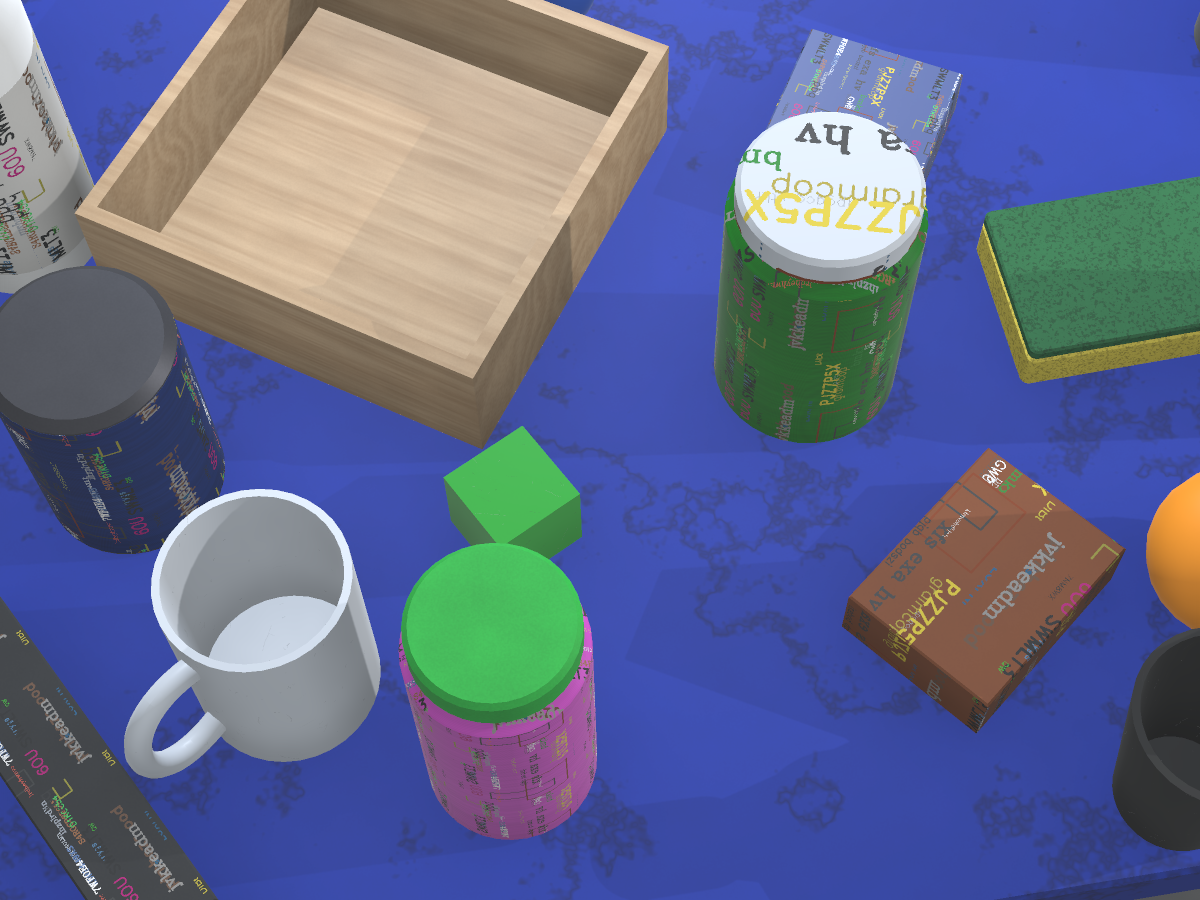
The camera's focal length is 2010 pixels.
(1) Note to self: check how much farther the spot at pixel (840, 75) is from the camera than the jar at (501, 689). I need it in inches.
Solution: 10.1 inches
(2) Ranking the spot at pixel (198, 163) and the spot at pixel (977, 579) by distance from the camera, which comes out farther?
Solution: the spot at pixel (198, 163)
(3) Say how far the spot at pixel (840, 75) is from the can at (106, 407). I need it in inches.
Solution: 14.6 inches
